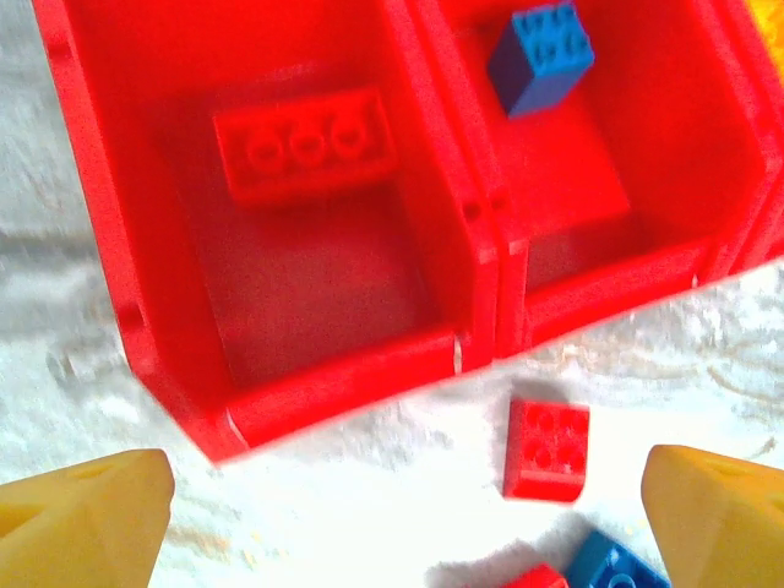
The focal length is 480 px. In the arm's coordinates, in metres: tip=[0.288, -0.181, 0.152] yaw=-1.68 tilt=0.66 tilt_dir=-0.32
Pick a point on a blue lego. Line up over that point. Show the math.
Blue lego: at (543, 54)
Going straight down, the gripper lands at: (359, 425)
Gap right in the picture ≈ 0.077 m
Gap up in the picture ≈ 0.162 m
Picture right, in the arm's axes = (cos(yaw), sin(yaw)) = (cos(-1.68), sin(-1.68)) = (-0.109, -0.994)
Picture up, in the arm's axes = (-sin(yaw), cos(yaw)) = (0.994, -0.109)
Move = gap right × picture right + gap up × picture up = 0.077 × (-0.109, -0.994) + 0.162 × (0.994, -0.109) = (0.153, -0.094) m
Target = tip + move = (0.288, -0.181) + (0.153, -0.094) = (0.441, -0.275) m
Distance to move = √(0.153² + (-0.094)²) = 0.180 m
Lined up before moving (within 0.02 m)? 0.180 ≥ 0.02, so no
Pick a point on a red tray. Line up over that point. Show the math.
Red tray: at (333, 232)
Going straight down, the gripper lands at: (359, 425)
Gap right in the picture ≈ -0.014 m
Gap up in the picture ≈ 0.090 m
Picture right, in the arm's axes = (cos(yaw), sin(yaw)) = (cos(-1.68), sin(-1.68)) = (-0.109, -0.994)
Picture up, in the arm's axes = (-sin(yaw), cos(yaw)) = (0.994, -0.109)
Move = gap right × picture right + gap up × picture up = -0.014 × (-0.109, -0.994) + 0.090 × (0.994, -0.109) = (0.091, 0.004) m
Target = tip + move = (0.288, -0.181) + (0.091, 0.004) = (0.379, -0.177) m
Distance to move = √(0.091² + 0.004²) = 0.091 m
Lined up before moving (within 0.02 m)? 0.091 ≥ 0.02, so no
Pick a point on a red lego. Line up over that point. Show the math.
Red lego: at (548, 434)
Going straight down, the gripper lands at: (359, 425)
Gap right in the picture ≈ 0.083 m
Gap up in the picture ≈ -0.004 m
Picture right, in the arm's axes = (cos(yaw), sin(yaw)) = (cos(-1.68), sin(-1.68)) = (-0.109, -0.994)
Picture up, in the arm's axes = (-sin(yaw), cos(yaw)) = (0.994, -0.109)
Move = gap right × picture right + gap up × picture up = 0.083 × (-0.109, -0.994) + (-0.004) × (0.994, -0.109) = (-0.013, -0.082) m
Target = tip + move = (0.288, -0.181) + (-0.013, -0.082) = (0.275, -0.263) m
Distance to move = √((-0.013)² + (-0.082)²) = 0.083 m
Lined up before moving (within 0.02 m)? 0.083 ≥ 0.02, so no
